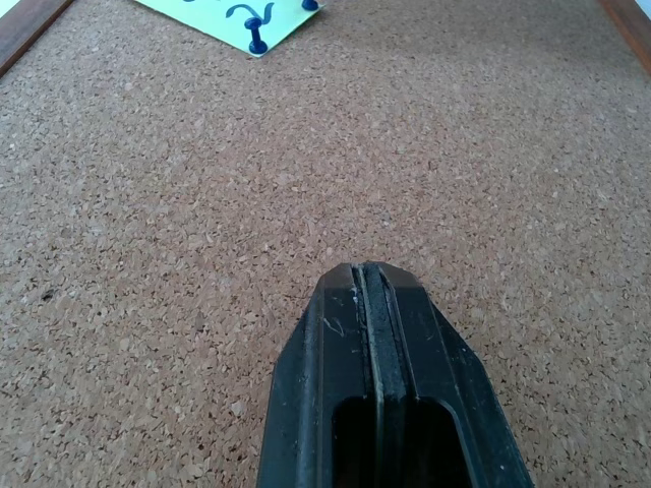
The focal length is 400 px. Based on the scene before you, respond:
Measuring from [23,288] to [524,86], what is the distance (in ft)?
0.63

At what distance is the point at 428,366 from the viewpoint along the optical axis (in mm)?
63

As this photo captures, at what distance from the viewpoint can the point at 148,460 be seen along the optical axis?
8.2 cm

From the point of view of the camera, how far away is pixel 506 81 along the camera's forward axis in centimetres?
16.8

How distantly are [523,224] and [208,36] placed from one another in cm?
14.8

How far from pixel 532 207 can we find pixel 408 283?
2.72 inches

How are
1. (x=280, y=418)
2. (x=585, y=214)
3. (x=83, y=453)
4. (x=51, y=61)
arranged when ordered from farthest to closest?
(x=51, y=61) → (x=585, y=214) → (x=83, y=453) → (x=280, y=418)

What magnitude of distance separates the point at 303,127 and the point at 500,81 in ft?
0.29

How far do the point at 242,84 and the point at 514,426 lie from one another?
5.63 inches

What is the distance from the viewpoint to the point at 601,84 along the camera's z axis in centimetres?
17.3

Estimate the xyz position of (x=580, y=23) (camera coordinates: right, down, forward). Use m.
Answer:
(0.131, -0.116, 0.204)

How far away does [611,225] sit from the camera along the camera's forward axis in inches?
5.02

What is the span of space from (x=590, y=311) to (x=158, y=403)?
0.11 m

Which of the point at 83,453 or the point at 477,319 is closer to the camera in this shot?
the point at 83,453

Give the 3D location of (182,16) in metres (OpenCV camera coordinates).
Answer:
(-0.064, -0.104, 0.178)

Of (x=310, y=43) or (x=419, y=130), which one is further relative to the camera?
(x=310, y=43)

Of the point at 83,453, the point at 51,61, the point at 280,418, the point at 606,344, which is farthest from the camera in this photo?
the point at 51,61

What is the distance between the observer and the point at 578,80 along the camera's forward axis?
0.17 m

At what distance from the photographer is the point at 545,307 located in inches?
4.29

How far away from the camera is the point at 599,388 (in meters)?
0.10

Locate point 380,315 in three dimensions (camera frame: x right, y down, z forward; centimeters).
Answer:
(1.0, 1.2, 7.3)

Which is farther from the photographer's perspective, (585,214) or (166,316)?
(585,214)

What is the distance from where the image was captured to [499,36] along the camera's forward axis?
0.19 m
